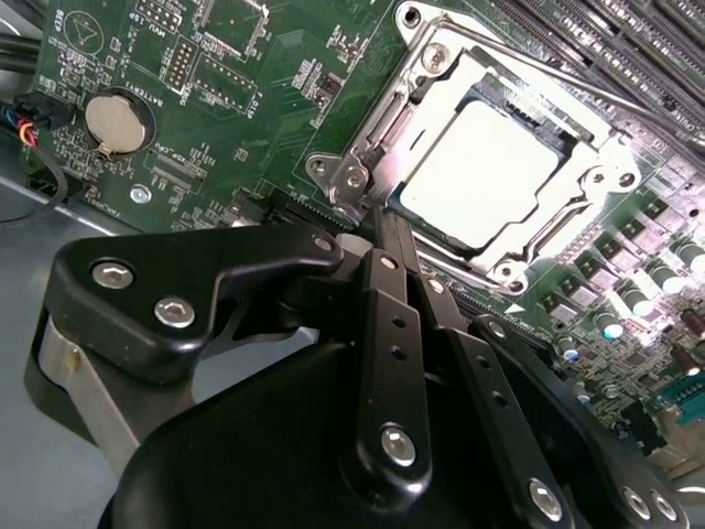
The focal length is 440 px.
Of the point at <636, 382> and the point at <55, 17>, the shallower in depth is the point at <55, 17>.
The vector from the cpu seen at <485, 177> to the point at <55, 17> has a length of 14.6 cm.
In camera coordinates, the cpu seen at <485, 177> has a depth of 14.8 cm.
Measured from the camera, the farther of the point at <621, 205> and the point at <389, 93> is the point at <621, 205>.
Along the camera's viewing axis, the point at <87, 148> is 15.8 cm out.
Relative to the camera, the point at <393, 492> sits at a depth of 5.8 cm.
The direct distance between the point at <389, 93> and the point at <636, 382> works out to 18.1 cm.
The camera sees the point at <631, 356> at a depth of 19.8 cm.
